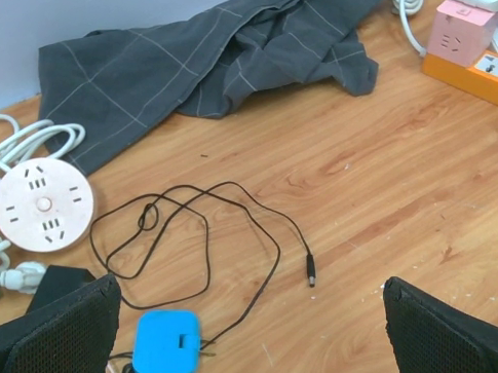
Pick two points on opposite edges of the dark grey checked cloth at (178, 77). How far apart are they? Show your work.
Real size ~ 45.1 cm
Endpoints: (40, 117), (358, 26)
Size in the image = sqrt((358 - 40)**2 + (117 - 26)**2) = 331 px
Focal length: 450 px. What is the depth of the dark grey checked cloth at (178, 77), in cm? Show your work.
Depth = focal length * real size / size in the image = 450 * 45.1 / 331 = 61.3 cm
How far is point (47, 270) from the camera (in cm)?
43.6
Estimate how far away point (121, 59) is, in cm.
59.8
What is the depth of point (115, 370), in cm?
40.6
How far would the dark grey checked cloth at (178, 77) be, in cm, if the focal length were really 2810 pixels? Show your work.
Depth = focal length * real size / size in the image = 2810 * 45.1 / 331 = 382.9 cm
